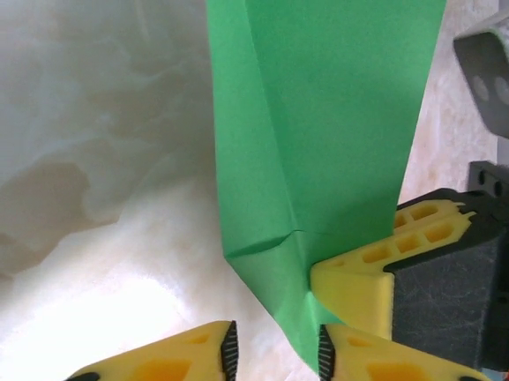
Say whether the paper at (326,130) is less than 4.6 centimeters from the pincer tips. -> no
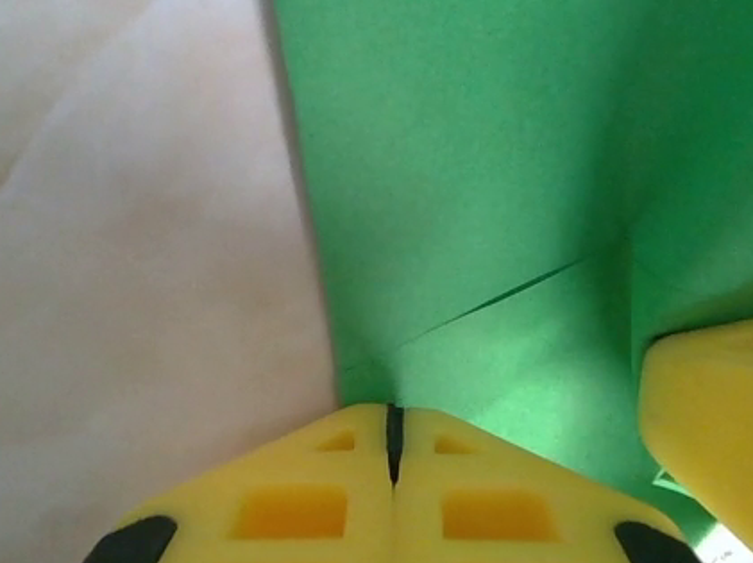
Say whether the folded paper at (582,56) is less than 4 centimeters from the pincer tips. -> no
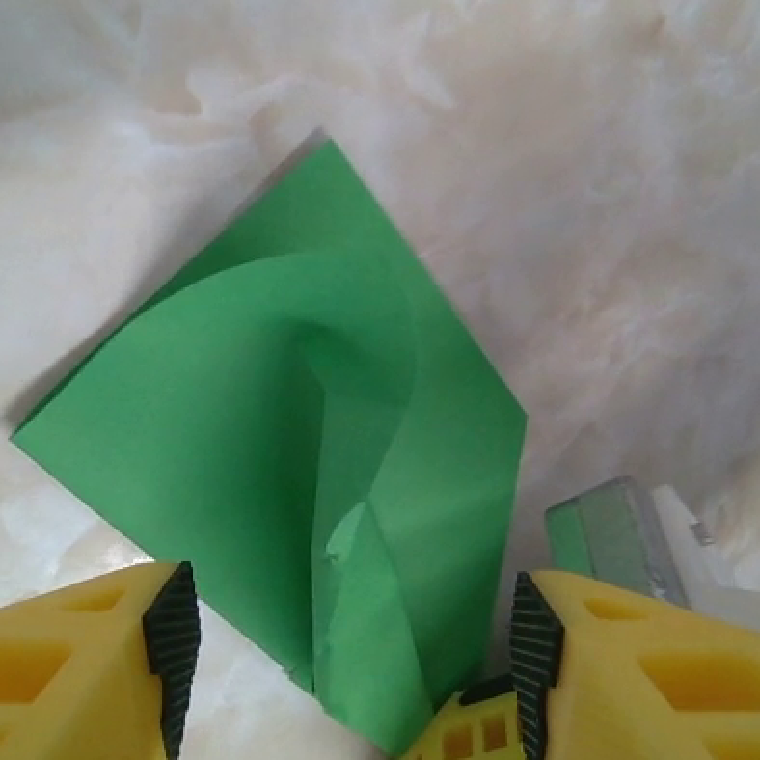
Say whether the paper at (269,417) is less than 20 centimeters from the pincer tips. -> yes
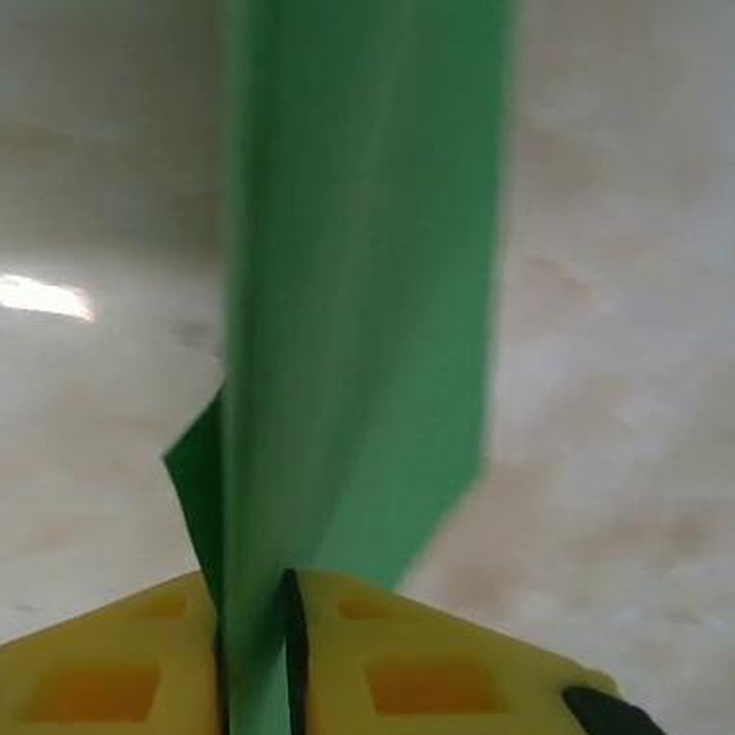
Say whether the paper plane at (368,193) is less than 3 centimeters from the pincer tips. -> no
